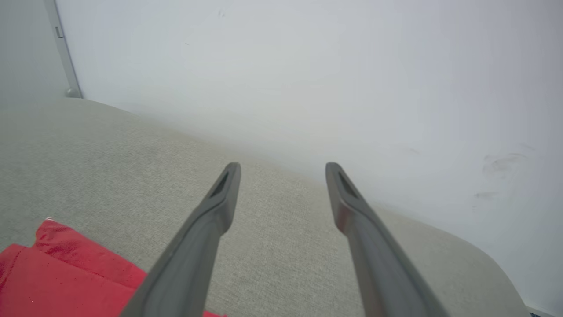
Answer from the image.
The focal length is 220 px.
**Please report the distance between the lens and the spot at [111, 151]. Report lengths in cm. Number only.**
38.6

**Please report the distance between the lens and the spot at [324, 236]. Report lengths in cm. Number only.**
33.2

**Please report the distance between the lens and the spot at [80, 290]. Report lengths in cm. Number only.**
18.5

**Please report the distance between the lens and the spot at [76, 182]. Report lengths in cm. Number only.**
31.2

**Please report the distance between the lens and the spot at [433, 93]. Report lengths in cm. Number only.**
45.5

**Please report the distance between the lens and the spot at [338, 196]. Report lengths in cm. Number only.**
8.5

